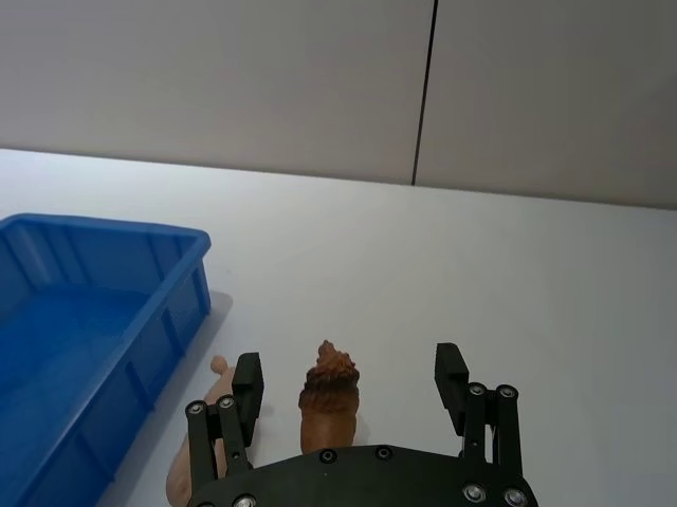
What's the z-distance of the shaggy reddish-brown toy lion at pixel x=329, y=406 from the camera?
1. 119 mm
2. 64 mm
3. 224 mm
3

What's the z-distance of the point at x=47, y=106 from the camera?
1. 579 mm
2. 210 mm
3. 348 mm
1

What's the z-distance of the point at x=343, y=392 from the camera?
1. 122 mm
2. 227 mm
2

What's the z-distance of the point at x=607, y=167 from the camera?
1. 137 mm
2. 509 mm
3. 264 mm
2

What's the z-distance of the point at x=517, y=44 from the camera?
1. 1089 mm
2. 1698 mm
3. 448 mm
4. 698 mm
3

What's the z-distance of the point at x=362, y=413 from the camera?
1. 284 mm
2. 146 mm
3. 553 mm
1

